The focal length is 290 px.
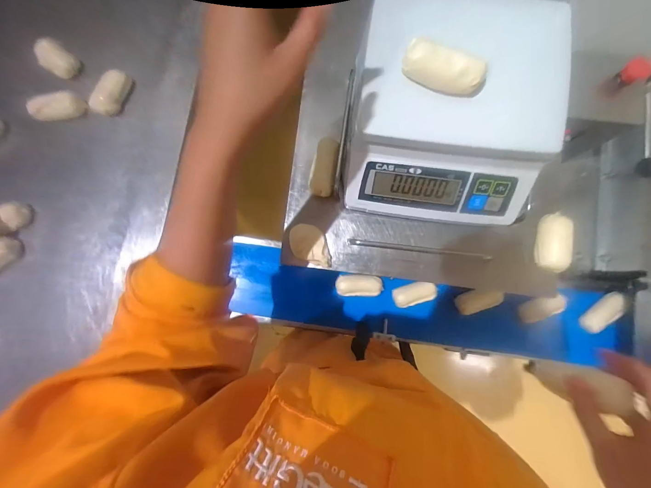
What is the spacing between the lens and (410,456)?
183 millimetres

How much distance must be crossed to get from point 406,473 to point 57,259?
0.748 m

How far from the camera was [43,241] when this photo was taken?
56.2 centimetres

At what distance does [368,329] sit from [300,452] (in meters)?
0.469

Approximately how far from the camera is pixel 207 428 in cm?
17.5

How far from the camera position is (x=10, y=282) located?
567 millimetres

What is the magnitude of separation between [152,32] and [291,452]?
748 millimetres

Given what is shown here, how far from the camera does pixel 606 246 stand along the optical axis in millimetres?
643

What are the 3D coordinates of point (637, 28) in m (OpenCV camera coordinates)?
(0.826, -0.571, 0.771)

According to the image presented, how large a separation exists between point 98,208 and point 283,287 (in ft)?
1.235

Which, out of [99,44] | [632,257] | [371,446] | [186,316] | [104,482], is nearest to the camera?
[104,482]

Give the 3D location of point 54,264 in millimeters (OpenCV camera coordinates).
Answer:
(-555, 42, 595)

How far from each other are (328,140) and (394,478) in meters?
0.349

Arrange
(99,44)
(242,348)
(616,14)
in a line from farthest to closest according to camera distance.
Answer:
(616,14), (99,44), (242,348)

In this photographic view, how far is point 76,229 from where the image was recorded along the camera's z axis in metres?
0.520

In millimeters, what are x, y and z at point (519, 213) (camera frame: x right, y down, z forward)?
(268, -42, 401)

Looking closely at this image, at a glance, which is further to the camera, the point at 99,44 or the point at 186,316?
the point at 99,44

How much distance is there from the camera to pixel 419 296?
610mm

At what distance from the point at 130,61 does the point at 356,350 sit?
2.360 ft

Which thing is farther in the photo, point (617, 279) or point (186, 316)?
point (617, 279)

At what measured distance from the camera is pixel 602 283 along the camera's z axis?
62.9 cm

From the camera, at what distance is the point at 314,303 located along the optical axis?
624 mm
